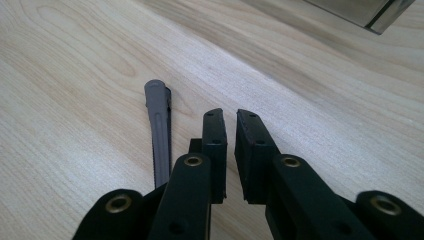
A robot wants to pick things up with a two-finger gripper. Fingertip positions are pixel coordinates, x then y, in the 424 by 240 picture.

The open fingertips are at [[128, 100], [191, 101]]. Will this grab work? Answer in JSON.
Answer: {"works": true}

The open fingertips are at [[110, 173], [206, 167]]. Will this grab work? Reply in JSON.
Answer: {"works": false, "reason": "slips"}

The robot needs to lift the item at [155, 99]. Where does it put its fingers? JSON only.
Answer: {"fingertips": [[118, 110], [201, 121]]}

